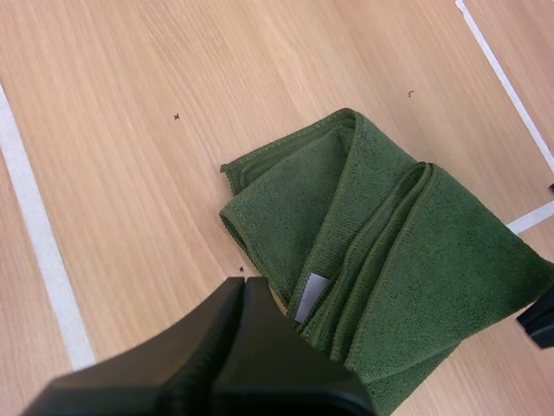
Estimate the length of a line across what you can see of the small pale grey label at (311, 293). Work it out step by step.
Actual size: about 3.3 cm
Endpoints: (300, 322), (320, 275)
Size in pixels = sqrt((320 - 300)^2 + (322 - 275)^2) = 51 px
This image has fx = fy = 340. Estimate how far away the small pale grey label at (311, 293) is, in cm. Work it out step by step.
Depth = focal length * actual size / size in pixels = 340 * 3.3 / 51 = 22.0 cm
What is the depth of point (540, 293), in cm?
23.6
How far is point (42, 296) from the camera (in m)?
0.197
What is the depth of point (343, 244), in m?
0.228
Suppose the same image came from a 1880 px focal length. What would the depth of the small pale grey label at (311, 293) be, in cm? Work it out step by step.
Depth = focal length * actual size / size in pixels = 1880 * 3.3 / 51 = 121.6 cm
